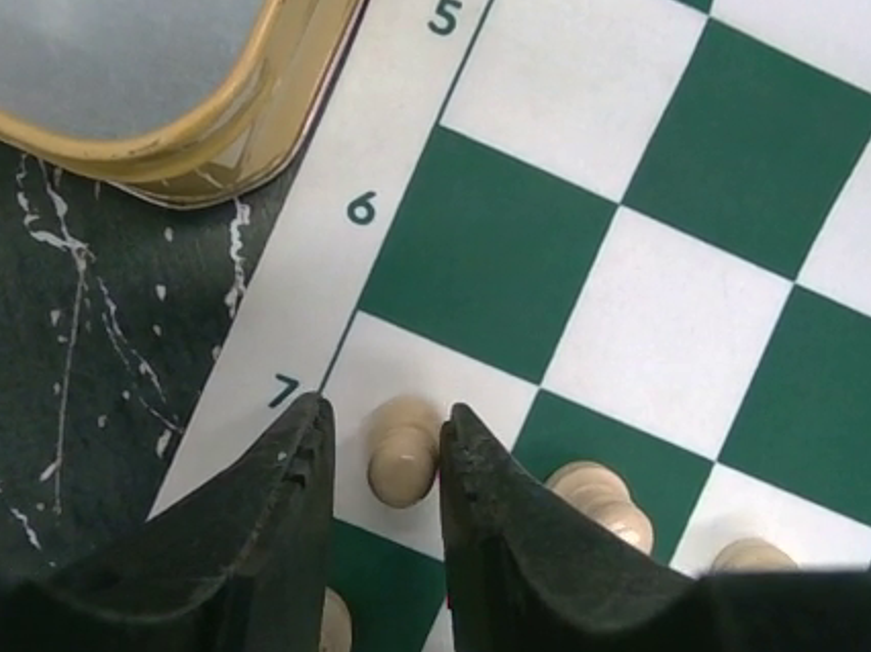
- Which is closer to the gripper's fingertips, the pawn near (602,481) or the green-and-white checked board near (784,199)?
- the pawn
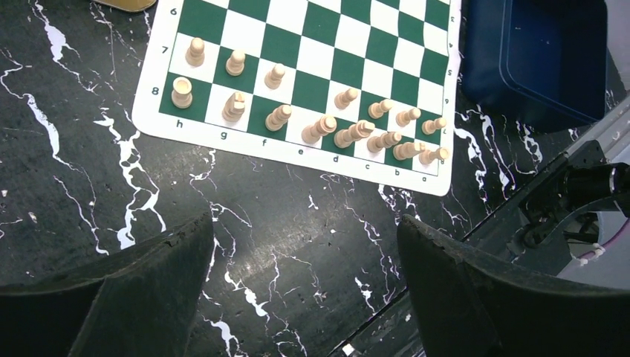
- Which is closer to the gripper's fingertips, the pawn near (379,108) or the board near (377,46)?
- the pawn
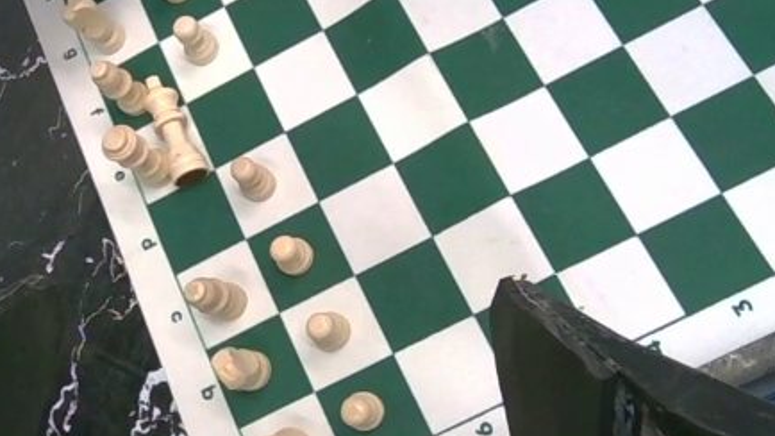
- Which is closer to the gripper's fingertips, the green-and-white checked board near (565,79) or the pawn near (291,254)?
- the pawn
